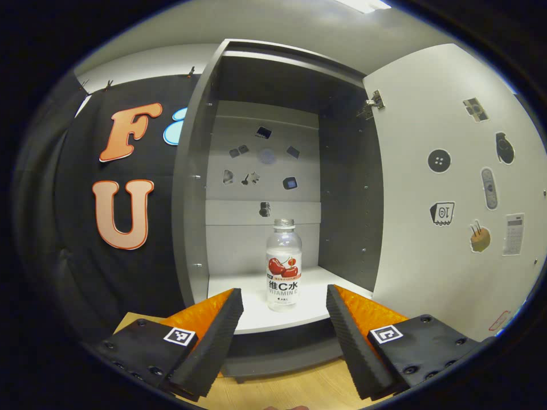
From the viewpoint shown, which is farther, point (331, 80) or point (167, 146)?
point (167, 146)

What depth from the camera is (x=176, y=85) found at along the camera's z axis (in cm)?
62.8

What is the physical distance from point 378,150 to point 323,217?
289 mm

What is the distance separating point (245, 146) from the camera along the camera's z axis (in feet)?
1.72

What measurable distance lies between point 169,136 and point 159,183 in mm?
232

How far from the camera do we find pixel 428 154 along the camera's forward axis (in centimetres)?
20.8

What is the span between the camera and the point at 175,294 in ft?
1.92

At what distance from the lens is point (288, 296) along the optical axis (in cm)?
29.2

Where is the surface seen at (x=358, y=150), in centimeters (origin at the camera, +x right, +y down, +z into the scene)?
(20.9, -15.4, 39.8)

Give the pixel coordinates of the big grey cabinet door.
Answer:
(460, 188)

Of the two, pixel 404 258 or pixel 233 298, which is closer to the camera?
pixel 233 298

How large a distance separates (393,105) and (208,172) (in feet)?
1.65

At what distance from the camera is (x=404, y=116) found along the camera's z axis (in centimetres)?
23.9

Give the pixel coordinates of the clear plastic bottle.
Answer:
(283,265)

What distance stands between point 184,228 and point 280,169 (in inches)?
15.94

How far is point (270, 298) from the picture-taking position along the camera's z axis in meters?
0.30

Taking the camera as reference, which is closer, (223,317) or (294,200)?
(223,317)

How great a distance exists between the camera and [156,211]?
1.929ft

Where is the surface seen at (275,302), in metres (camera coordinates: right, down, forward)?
(0.002, 0.208, 0.297)

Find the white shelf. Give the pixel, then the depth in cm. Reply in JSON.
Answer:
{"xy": [311, 282], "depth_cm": 43.6}
